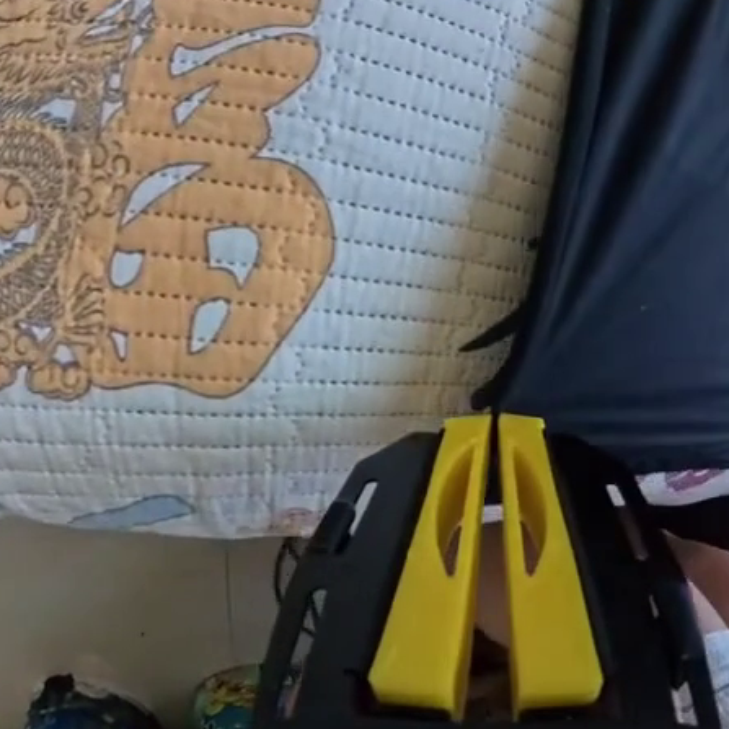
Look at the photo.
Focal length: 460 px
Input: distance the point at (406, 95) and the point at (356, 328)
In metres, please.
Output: That's roughly 0.094 m.
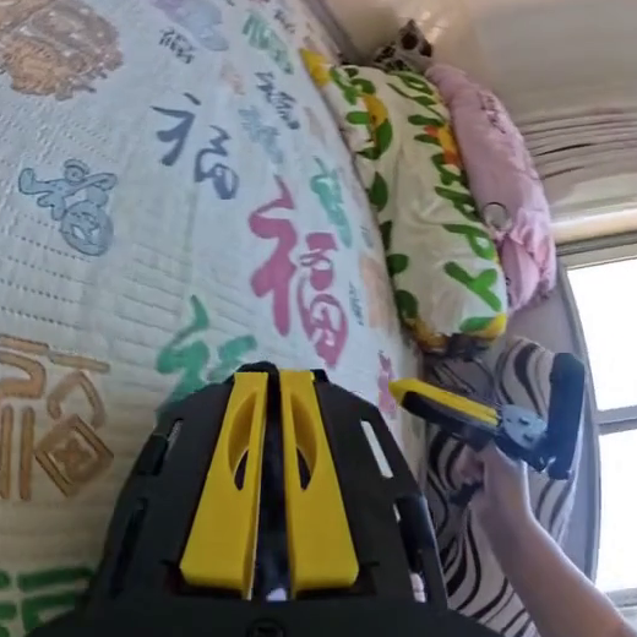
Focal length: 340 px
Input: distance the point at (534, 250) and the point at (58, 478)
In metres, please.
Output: That's roughly 1.183 m.
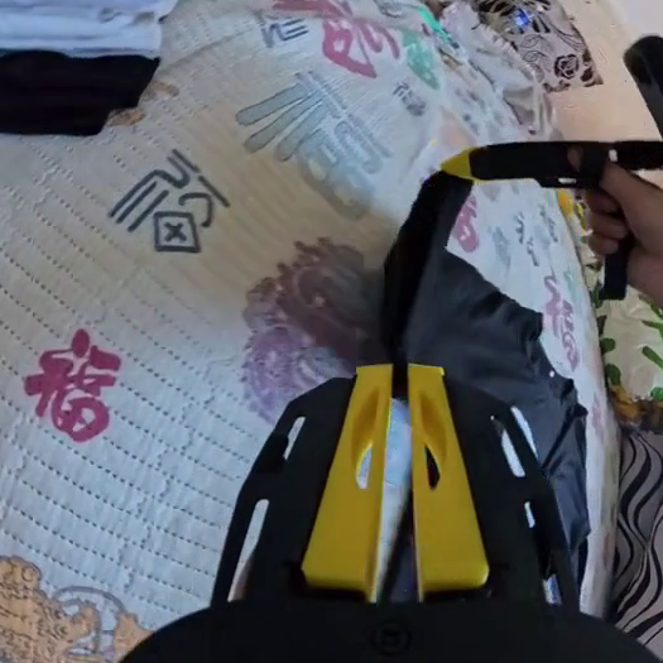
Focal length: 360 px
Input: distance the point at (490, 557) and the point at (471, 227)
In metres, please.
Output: That's roughly 0.482 m.
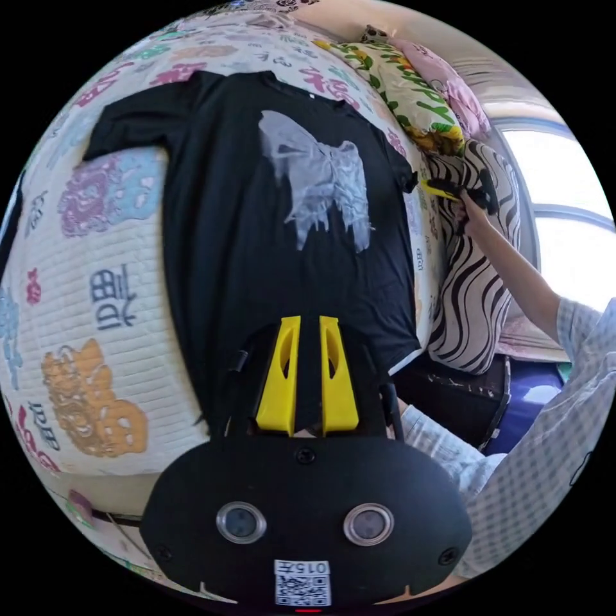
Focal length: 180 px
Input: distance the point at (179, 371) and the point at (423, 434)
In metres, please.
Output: That's roughly 0.592 m.
